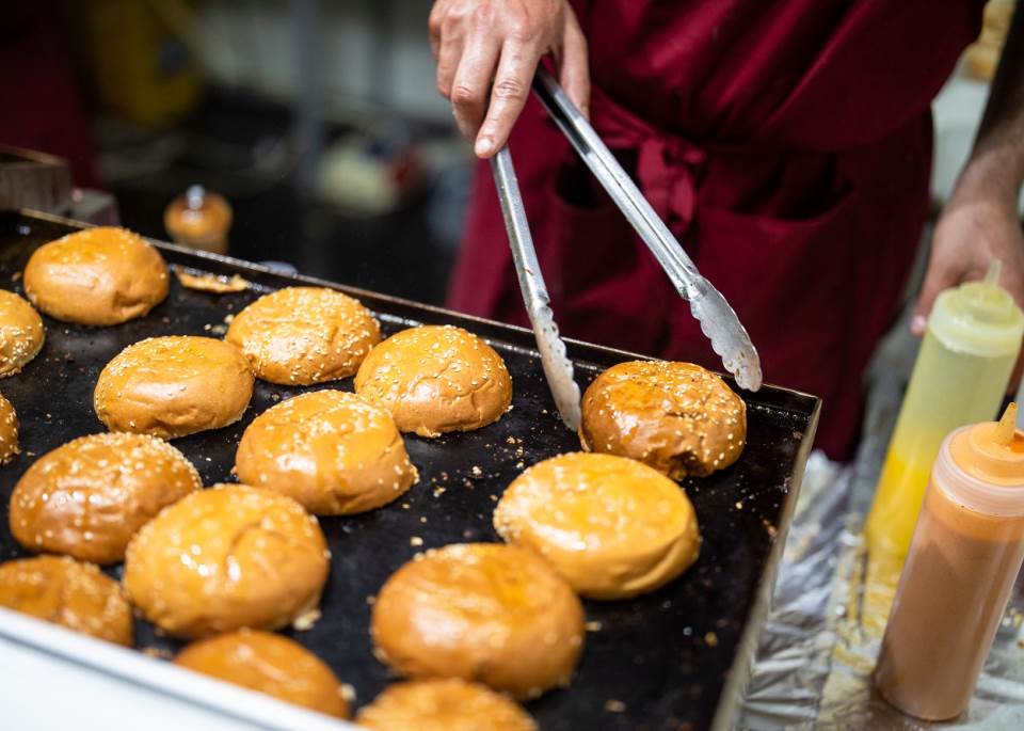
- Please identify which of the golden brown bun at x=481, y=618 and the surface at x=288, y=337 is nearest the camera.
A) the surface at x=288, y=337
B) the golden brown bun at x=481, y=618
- B) the golden brown bun at x=481, y=618
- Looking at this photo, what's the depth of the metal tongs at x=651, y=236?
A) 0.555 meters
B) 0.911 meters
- B) 0.911 meters
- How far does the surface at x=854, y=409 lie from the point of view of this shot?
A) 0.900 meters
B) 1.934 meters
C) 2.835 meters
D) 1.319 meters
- D) 1.319 meters
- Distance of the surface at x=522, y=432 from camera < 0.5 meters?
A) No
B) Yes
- A) No
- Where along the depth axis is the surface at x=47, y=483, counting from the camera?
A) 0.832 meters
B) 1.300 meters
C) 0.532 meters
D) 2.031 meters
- A) 0.832 meters
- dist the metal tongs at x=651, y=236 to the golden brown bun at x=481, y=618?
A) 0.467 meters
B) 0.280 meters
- B) 0.280 meters
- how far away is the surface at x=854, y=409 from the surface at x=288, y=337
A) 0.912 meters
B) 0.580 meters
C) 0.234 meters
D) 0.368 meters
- B) 0.580 meters
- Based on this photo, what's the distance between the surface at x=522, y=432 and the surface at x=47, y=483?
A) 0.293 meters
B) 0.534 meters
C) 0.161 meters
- A) 0.293 meters
